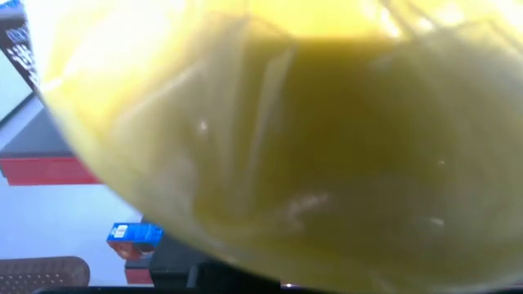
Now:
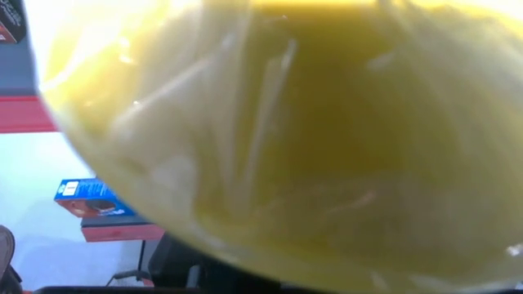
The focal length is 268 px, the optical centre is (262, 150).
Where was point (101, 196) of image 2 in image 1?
[146, 239]
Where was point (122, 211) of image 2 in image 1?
hidden
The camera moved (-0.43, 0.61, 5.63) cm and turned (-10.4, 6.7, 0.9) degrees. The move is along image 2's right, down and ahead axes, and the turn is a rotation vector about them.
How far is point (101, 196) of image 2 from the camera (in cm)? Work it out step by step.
Same point in image 1: (146, 239)
Lens distortion: small
Without the rotation = (146, 239) rotated by (10.4, -6.7, -0.9) degrees = (114, 193)
Parallax in x = 114 - 101 = 13 px
Pixels from centre = 114 - 262 = -148 px
Depth = (focal length × move right - pixels from centre × move ahead) / parallax = (268 × (-0.43) - (-148) × 5.63) / 13 = (-115.24 - (-833.24)) / 13 = 718 / 13 = 55.2 cm
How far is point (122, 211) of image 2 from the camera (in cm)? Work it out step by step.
Same point in image 1: hidden, so can't triangulate
Estimated depth ≈ 60.3 cm
